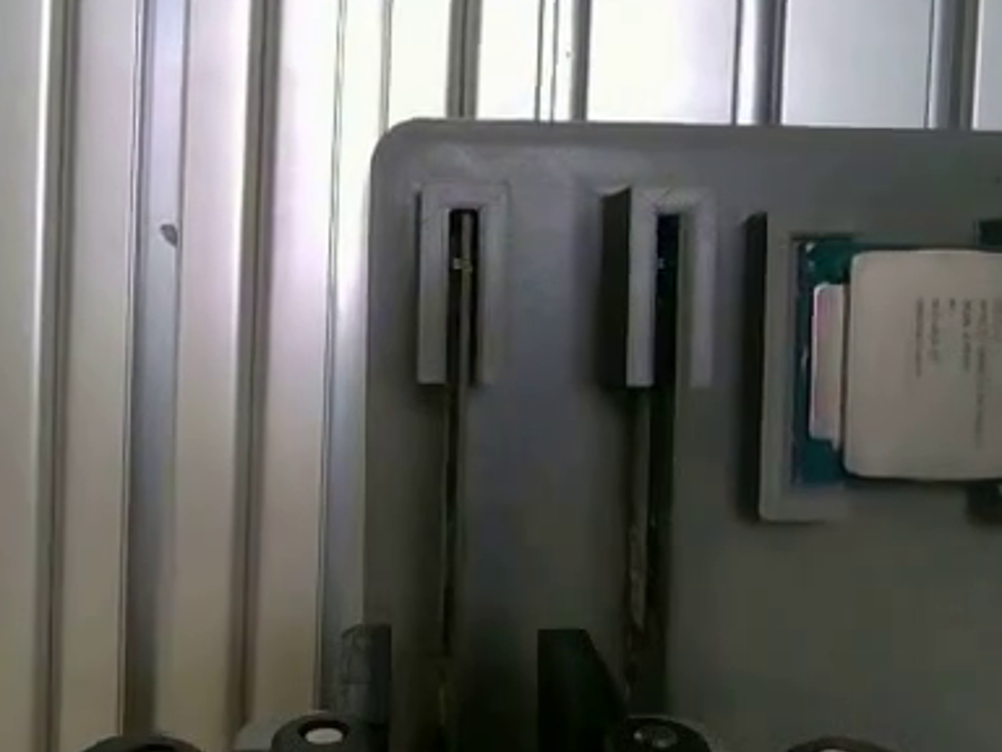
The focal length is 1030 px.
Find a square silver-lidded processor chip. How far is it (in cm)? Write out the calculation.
Location: (945, 364)
Endpoints: (945, 251), (945, 479)
Span in pixels = 479 − 251 = 228 px
True span ≈ 4.2 cm
Depth = focal length × true span ÷ span in pixels = 1030 × 4.2 ÷ 228 = 19.0 cm
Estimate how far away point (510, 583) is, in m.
0.202
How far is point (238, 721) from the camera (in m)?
0.213
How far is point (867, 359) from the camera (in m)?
0.188
